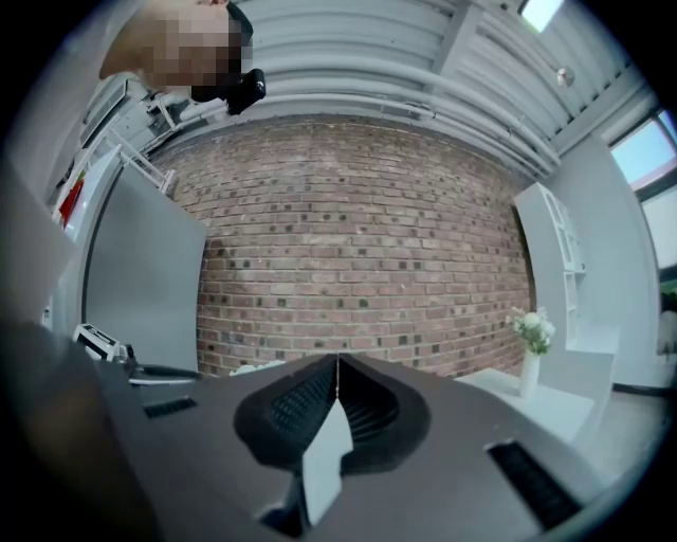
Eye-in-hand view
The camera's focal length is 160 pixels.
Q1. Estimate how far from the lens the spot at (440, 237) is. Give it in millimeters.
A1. ~774mm

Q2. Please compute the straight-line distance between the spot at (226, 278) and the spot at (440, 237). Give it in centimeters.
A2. ~111cm

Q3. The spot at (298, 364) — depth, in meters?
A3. ~0.09m

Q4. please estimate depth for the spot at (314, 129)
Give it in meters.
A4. ~0.89m

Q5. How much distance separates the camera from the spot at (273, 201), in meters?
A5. ~0.76m

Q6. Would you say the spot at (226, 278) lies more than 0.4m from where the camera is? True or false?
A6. true

